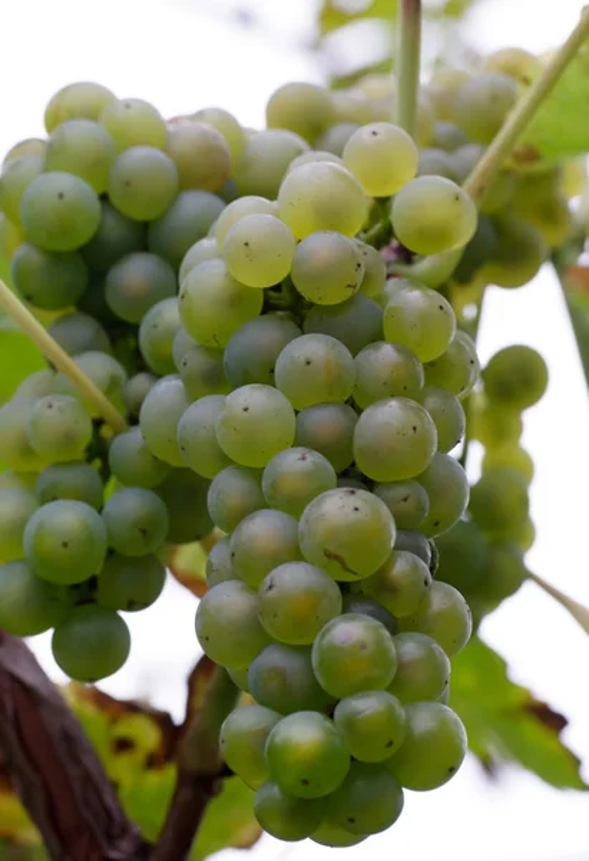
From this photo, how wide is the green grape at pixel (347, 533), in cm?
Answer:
1.5 cm
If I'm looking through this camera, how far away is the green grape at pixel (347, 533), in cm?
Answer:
26.1 cm
